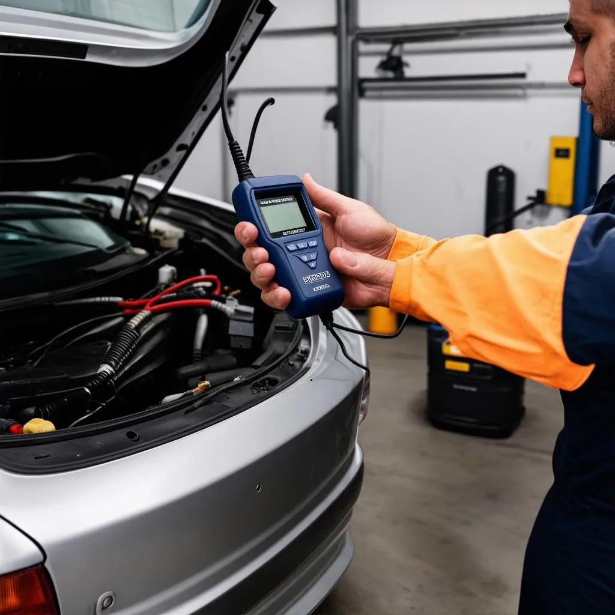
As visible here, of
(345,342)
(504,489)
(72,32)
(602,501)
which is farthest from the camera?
(504,489)

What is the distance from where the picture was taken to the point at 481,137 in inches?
180

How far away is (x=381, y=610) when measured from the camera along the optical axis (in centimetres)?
194

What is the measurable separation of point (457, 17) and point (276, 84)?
144cm

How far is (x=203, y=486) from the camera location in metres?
1.08

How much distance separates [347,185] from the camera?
15.8ft

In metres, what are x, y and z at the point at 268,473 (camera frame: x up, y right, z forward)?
(-0.30, -0.07, 1.21)

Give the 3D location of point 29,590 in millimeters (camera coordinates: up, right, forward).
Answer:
(-393, -387, 930)

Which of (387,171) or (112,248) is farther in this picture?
(387,171)

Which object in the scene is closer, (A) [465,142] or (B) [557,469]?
(B) [557,469]

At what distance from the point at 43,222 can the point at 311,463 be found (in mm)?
1304

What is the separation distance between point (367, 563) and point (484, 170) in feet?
10.5

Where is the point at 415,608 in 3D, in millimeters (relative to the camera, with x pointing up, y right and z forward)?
(-877, 316, 1949)

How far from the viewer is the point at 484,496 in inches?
100

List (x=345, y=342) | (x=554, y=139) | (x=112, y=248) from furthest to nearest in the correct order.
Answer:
(x=554, y=139) → (x=112, y=248) → (x=345, y=342)

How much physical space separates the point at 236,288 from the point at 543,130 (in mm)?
3090

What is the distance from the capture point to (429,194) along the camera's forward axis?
4.82 meters

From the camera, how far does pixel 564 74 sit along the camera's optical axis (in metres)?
4.29

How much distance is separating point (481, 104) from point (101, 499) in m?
4.18

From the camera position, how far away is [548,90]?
14.2 ft

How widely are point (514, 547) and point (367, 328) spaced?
2.41 meters

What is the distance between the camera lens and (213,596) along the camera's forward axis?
1138 millimetres

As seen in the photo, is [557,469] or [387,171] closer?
[557,469]
